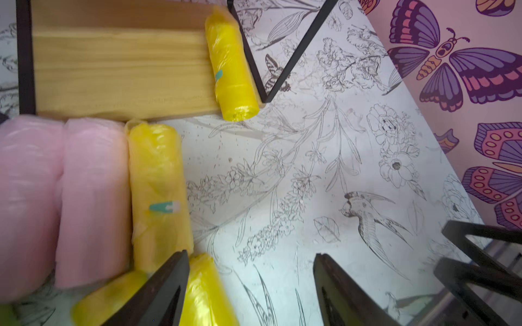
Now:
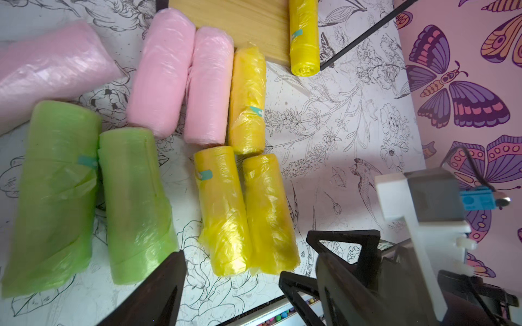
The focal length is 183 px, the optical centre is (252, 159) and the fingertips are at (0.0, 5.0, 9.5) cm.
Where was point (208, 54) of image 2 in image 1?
[76, 157]
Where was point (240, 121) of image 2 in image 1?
[138, 232]
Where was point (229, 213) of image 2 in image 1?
out of view
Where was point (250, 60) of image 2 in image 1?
[143, 141]
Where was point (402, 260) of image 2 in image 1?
out of view
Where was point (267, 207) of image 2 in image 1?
out of view
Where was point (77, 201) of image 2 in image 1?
out of view
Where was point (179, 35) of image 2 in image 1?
[29, 148]
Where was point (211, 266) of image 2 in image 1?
out of view
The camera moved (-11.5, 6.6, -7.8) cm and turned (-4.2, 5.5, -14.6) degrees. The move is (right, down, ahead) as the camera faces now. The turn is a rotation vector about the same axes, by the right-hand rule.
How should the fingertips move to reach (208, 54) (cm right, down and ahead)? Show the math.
In image 1: (76, 157)
Lens distortion: small
Without the rotation = (76, 157) rotated by (4.2, -5.5, 14.6) degrees = (45, 91)
Disparity in x = 45 - 208 = -163 px
Pixels from centre = 45 - 252 = -207 px
Depth = (focal length * move right - pixels from centre * move ahead) / disparity = (183 * (-11.5) - (-207) * (-7.8)) / (-163) = (-2104.5 - 1614.6) / (-163) = -3719.1 / (-163) = 22.8 cm
Right of the camera ~ -5.5 cm
Down from the camera ~ -12.3 cm
Offset = (right, down, depth) - fingertips = (-5.5, -12.3, 22.8) - (0.0, 5.0, 9.5) = (-5.5, -17.3, 13.3) cm
Between the fingers? no
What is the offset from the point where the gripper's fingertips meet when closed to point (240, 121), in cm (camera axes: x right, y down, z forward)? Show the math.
In image 1: (138, 232)
Lens distortion: small
Without the rotation = (138, 232) rotated by (4.2, -5.5, 14.6) degrees = (101, 187)
Disparity in x = 101 - 240 = -139 px
Pixels from centre = 101 - 252 = -151 px
Depth = (focal length * move right - pixels from centre * move ahead) / disparity = (183 * (-11.5) - (-151) * (-7.8)) / (-139) = (-2104.5 - 1177.8) / (-139) = -3282.3 / (-139) = 23.6 cm
Right of the camera ~ -1.6 cm
Down from the camera ~ -4.6 cm
Offset = (right, down, depth) - fingertips = (-1.6, -4.6, 23.6) - (0.0, 5.0, 9.5) = (-1.6, -9.6, 14.1) cm
Between the fingers? no
